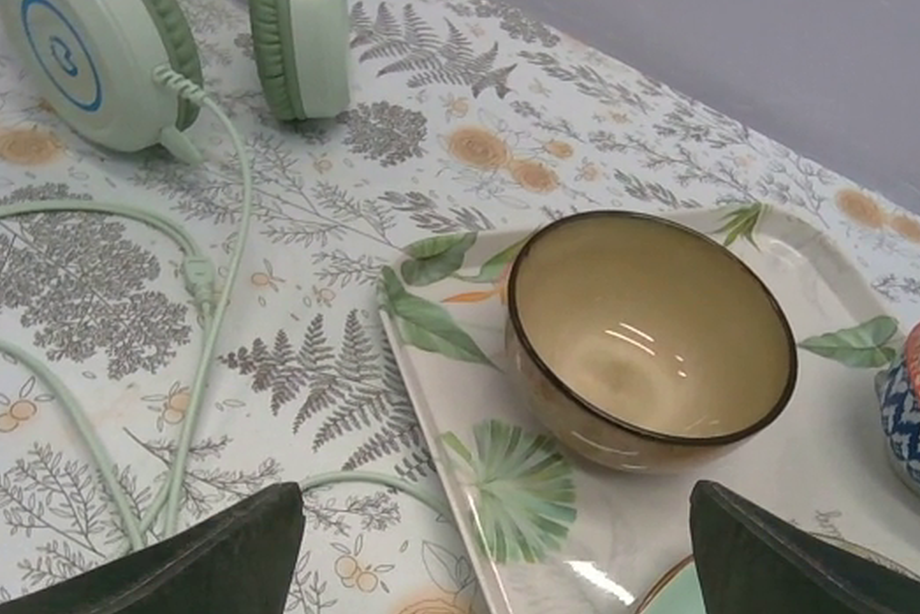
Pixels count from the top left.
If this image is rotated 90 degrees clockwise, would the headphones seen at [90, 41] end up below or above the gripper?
above
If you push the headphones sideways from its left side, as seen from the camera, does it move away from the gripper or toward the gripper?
toward the gripper
